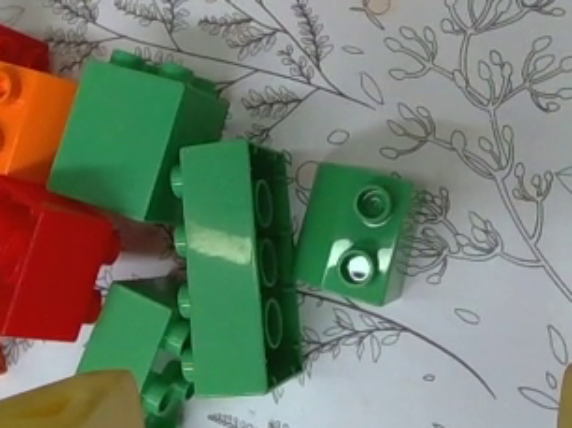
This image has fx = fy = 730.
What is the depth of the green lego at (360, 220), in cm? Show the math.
Physical size ~ 3.1 cm
Edges: (342, 295), (373, 171)
Size in pixels = sqrt((373 - 342)**2 + (295 - 171)**2) = 128 px
Depth = focal length * physical size / size in pixels = 730 * 3.1 / 128 = 17.7 cm
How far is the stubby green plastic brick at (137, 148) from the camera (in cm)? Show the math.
Physical size ~ 4.2 cm
Edges: (117, 212), (164, 64)
Size in pixels = sqrt((164 - 117)**2 + (212 - 64)**2) = 155 px
Depth = focal length * physical size / size in pixels = 730 * 4.2 / 155 = 19.8 cm
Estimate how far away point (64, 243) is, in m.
0.18
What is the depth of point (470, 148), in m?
0.20
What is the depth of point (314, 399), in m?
0.20
